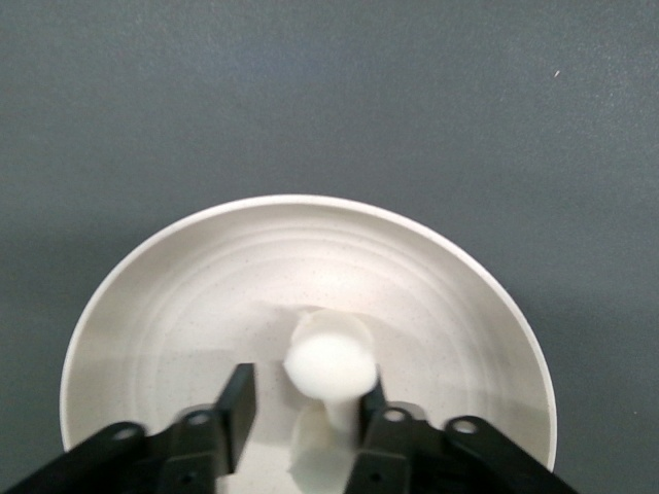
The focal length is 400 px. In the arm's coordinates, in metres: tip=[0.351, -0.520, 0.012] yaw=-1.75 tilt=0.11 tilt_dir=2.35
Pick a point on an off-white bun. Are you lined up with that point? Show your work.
Off-white bun: pixel (330, 358)
Going straight down, the gripper lands at: (307, 402)
Error right in the image ≈ 0.012 m
Error up in the image ≈ 0.032 m
Image right, in the arm's axes = (cos(yaw), sin(yaw)) = (cos(-1.75), sin(-1.75)) = (-0.178, -0.984)
Image up, in the arm's axes = (-sin(yaw), cos(yaw)) = (0.984, -0.178)
Move = error right × image right + error up × image up = 0.012 × (-0.178, -0.984) + 0.032 × (0.984, -0.178) = (0.029, -0.018) m
Goal = tip + move = (0.351, -0.520) + (0.029, -0.018) = (0.380, -0.538) m
Distance to move = √(0.029² + (-0.018)²) = 0.034 m
Lined up (within 0.02 m)? 0.034 ≥ 0.02, so no
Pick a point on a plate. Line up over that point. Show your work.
Plate: pixel (185, 297)
Going straight down, the gripper lands at: (307, 402)
Error right in the image ≈ -0.050 m
Error up in the image ≈ 0.043 m
Image right, in the arm's axes = (cos(yaw), sin(yaw)) = (cos(-1.75), sin(-1.75)) = (-0.178, -0.984)
Image up, in the arm's axes = (-sin(yaw), cos(yaw)) = (0.984, -0.178)
Move = error right × image right + error up × image up = -0.050 × (-0.178, -0.984) + 0.043 × (0.984, -0.178) = (0.051, 0.042) m
Goal = tip + move = (0.351, -0.520) + (0.051, 0.042) = (0.402, -0.478) m
Distance to move = √(0.051² + 0.042²) = 0.066 m
Lined up before the move (within 0.02 m)? 0.066 ≥ 0.02, so no
